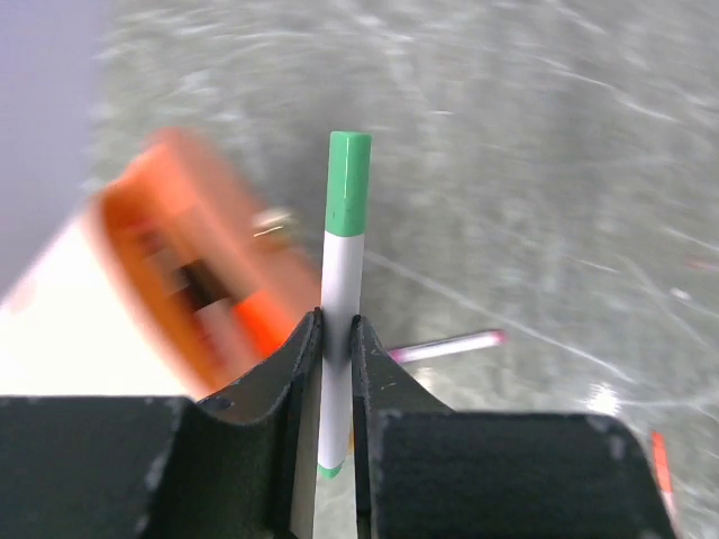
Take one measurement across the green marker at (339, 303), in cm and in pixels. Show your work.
True size ≈ 1.3 cm
Edge pixels: (321, 303), (359, 305)
Apparent size = √((359 − 321)² + (305 − 303)²) = 38 px
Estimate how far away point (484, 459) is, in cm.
3.1
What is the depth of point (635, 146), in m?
0.380
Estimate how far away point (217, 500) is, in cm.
4.8
